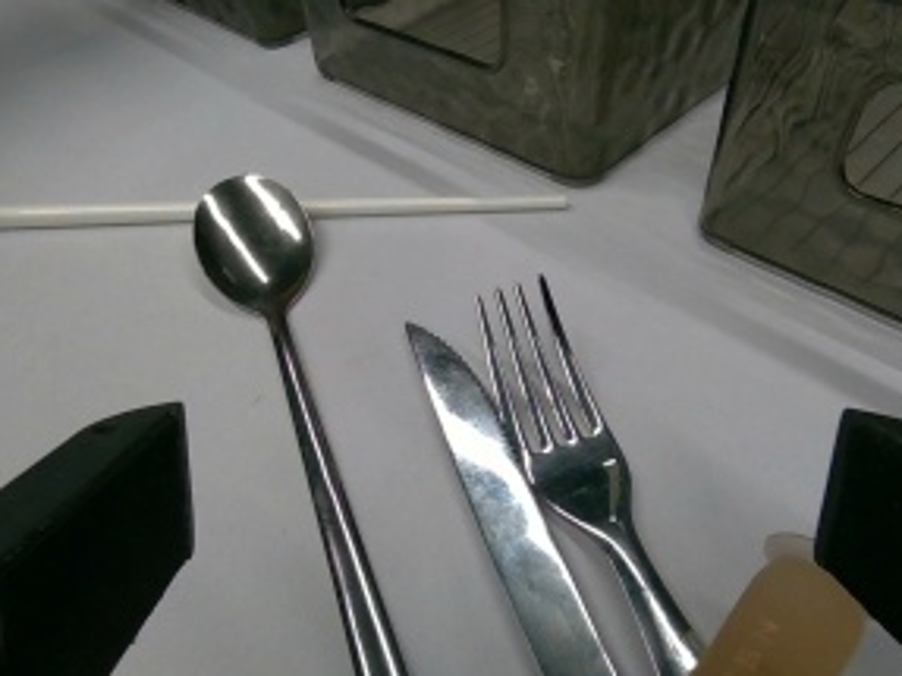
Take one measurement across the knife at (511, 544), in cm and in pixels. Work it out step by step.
Physical span ~ 1.3 cm
Edge pixels: (490, 554), (545, 530)
Span in pixels = sqrt((545 - 490)**2 + (554 - 530)**2) = 60 px
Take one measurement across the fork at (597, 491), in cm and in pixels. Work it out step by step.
Physical span ~ 1.8 cm
Edge pixels: (558, 509), (630, 477)
Span in pixels = sqrt((630 - 558)**2 + (509 - 477)**2) = 79 px
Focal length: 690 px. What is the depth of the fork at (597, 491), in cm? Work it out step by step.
Distance = focal length * physical span / span in pixels = 690 * 1.8 / 79 = 15.7 cm
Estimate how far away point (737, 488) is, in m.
0.151
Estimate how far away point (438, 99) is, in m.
0.253
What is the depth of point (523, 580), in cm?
14.0
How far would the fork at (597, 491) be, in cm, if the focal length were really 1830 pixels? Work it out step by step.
Distance = focal length * physical span / span in pixels = 1830 * 1.8 / 79 = 41.7 cm
